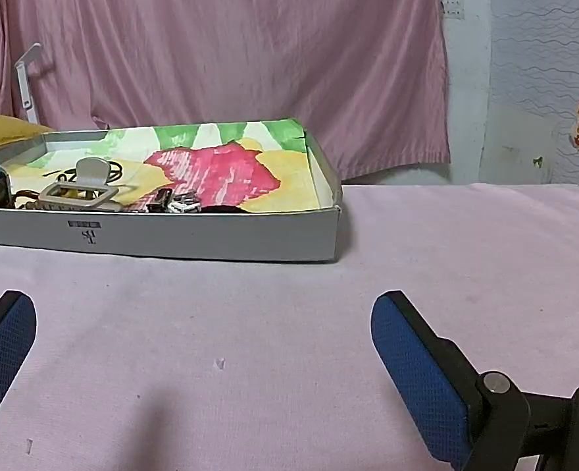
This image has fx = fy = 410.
Which is the more faraway one, the spot at (200,99) or the spot at (228,156)?
Answer: spot at (200,99)
So which is further, the spot at (244,324) or the spot at (183,423)?
Answer: spot at (244,324)
Quick one: depth of the spot at (342,38) in centimeters? Just the number.
Answer: 141.6
